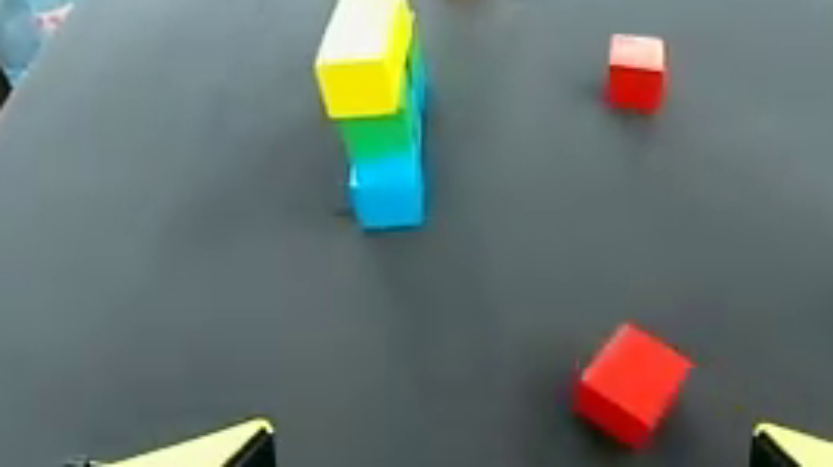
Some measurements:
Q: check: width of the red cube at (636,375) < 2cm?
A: No
